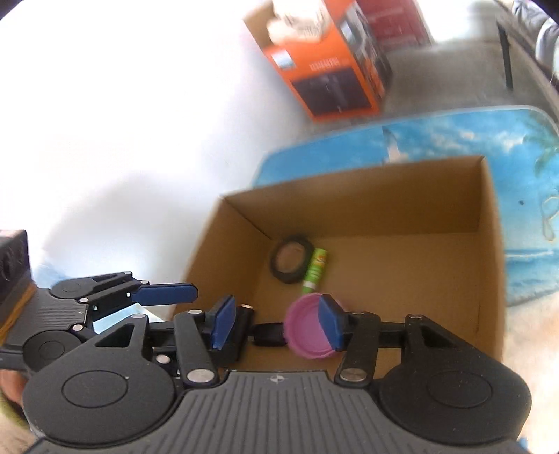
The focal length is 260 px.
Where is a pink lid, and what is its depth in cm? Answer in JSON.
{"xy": [303, 333], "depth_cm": 27.5}
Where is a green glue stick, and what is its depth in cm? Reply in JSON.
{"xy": [315, 270], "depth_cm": 30.9}
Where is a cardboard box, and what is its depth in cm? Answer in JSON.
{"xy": [338, 76], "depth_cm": 99.5}
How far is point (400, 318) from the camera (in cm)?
23.4
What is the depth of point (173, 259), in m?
0.907
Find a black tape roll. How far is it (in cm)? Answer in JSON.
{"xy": [292, 256], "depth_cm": 34.3}
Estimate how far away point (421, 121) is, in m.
0.346
